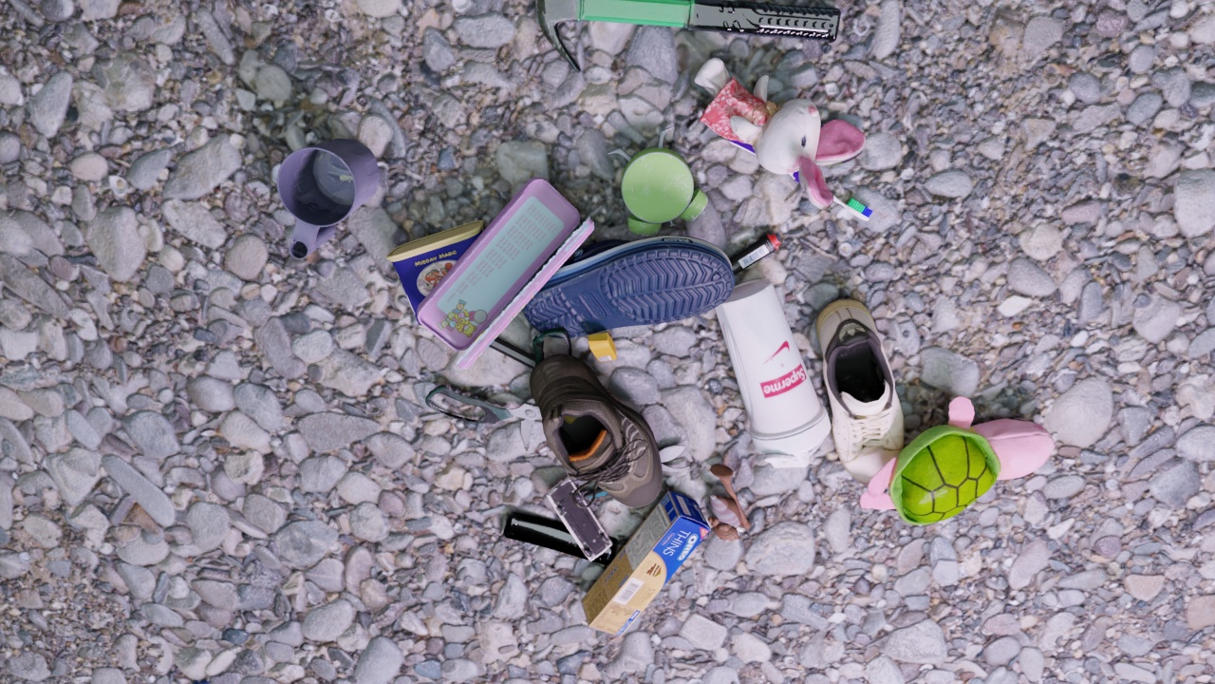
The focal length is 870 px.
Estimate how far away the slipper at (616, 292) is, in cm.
98.6
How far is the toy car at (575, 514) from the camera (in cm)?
112.7
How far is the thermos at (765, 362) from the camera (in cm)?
102.4
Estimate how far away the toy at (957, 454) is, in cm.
104.7
